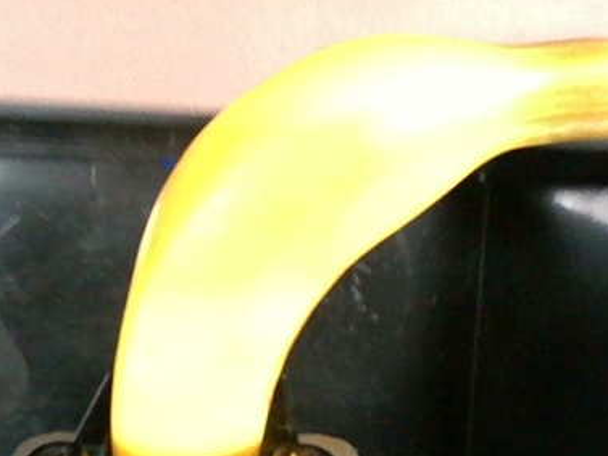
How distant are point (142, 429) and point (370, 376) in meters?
0.172

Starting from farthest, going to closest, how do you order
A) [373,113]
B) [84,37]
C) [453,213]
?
[453,213]
[84,37]
[373,113]

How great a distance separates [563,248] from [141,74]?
0.576ft

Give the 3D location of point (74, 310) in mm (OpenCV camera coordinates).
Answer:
(-94, 34, 250)

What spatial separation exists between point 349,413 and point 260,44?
16.2cm

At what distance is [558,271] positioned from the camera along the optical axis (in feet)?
0.794

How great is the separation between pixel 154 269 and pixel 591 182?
172mm

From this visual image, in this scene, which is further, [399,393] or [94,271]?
[399,393]

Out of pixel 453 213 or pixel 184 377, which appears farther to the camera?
pixel 453 213

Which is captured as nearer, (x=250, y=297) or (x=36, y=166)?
(x=250, y=297)

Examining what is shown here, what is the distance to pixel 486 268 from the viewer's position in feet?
0.924

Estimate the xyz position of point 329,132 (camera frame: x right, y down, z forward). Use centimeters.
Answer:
(0.4, -1.6, 10.7)

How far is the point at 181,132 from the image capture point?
243mm

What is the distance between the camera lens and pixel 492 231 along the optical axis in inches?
10.91

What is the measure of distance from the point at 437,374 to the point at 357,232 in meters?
0.187

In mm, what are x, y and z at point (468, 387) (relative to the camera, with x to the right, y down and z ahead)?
(71, 70, 287)

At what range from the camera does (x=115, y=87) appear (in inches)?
9.69

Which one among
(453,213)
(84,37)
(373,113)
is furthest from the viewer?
(453,213)

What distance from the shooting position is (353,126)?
0.107m

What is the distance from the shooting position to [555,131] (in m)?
0.116

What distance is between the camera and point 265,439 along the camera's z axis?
0.133 m

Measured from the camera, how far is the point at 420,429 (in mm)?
285

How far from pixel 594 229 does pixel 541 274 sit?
31 mm
